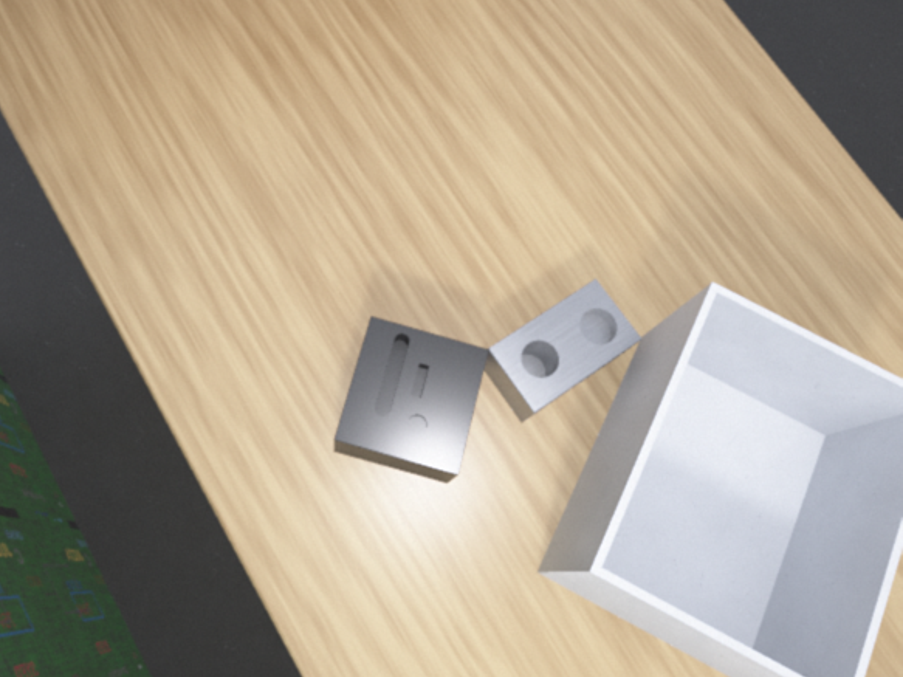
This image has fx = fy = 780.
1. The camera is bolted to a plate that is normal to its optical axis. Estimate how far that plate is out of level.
19°.
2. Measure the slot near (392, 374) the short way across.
1 centimetre.
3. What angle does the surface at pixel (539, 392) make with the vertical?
90°.
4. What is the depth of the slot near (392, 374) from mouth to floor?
2 centimetres.
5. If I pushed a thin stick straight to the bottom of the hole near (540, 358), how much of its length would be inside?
4 centimetres.
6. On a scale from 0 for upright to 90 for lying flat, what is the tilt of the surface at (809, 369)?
0°.
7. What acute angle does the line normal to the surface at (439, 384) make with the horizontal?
90°.
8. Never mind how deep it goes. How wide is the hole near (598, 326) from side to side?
3 centimetres.
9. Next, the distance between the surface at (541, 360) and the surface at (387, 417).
15 centimetres.
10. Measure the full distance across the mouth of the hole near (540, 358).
3 centimetres.
